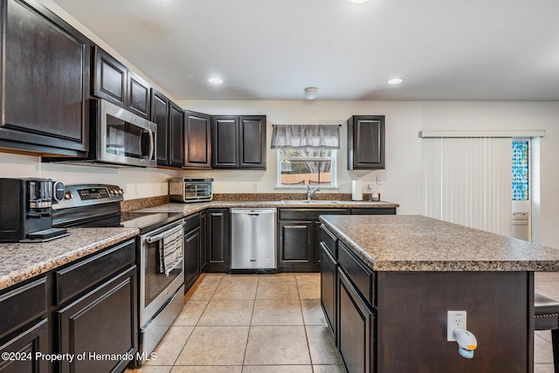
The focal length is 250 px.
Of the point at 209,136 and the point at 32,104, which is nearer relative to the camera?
the point at 32,104

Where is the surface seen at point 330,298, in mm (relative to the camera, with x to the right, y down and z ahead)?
(368, 805, 1812)

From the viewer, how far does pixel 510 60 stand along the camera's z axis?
2629 millimetres

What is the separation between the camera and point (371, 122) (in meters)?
3.56

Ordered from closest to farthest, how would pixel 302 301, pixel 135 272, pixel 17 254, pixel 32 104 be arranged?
pixel 17 254 → pixel 32 104 → pixel 135 272 → pixel 302 301

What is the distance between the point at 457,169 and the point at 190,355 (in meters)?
4.23

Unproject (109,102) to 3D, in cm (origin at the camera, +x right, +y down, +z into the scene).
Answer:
(-116, -57, 172)

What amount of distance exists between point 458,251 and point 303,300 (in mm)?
1809

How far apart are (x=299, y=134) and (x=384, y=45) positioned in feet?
5.65

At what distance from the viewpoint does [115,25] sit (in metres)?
2.07

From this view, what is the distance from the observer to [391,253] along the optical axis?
3.39 ft

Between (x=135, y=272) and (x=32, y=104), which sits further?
(x=135, y=272)

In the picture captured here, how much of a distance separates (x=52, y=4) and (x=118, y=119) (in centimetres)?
97

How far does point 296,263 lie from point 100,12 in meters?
3.15

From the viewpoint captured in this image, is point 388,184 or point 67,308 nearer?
point 67,308

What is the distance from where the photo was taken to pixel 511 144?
152 inches

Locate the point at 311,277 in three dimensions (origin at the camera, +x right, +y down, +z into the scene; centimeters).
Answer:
(40, 115, 319)

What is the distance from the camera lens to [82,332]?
3.78 ft

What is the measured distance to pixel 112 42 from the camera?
2320 mm

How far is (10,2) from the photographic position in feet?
3.72

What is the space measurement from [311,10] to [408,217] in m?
1.77

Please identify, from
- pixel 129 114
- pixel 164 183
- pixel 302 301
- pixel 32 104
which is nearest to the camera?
pixel 32 104

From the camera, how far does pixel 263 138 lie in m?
3.61
